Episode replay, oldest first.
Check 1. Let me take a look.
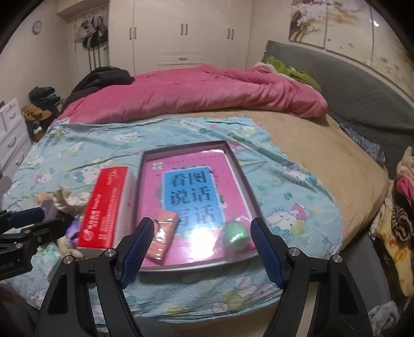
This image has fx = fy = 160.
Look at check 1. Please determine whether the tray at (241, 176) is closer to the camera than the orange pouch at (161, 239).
no
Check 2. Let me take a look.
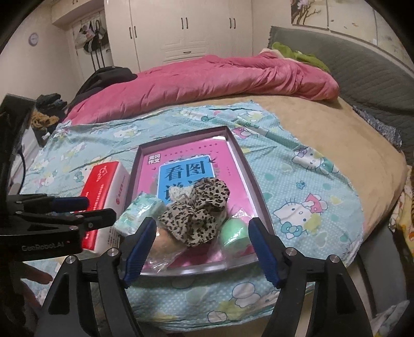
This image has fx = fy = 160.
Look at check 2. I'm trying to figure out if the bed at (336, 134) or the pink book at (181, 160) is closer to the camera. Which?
Of the bed at (336, 134) and the pink book at (181, 160), nearest the camera position is the pink book.
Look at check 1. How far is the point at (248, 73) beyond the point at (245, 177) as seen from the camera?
Behind the point at (245, 177), at a greater camera distance, sits the point at (248, 73), by 0.840 m.
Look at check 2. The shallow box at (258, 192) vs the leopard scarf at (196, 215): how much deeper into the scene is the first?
Along the optical axis, the shallow box at (258, 192) is offset behind the leopard scarf at (196, 215) by 0.042 m.
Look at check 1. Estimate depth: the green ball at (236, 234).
In camera coordinates, the green ball at (236, 234) has a depth of 0.222 m.
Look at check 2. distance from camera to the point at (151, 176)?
The distance from the camera to the point at (151, 176) is 0.336 m.
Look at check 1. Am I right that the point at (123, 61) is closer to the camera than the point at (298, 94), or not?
no
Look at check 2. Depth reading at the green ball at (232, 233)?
The green ball at (232, 233) sits 0.183 m from the camera.
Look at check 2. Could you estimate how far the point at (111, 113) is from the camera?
The distance between the lens and the point at (111, 113) is 0.525 m.
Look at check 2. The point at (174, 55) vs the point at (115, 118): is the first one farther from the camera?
yes
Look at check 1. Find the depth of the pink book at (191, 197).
The pink book at (191, 197) sits 0.327 m from the camera.
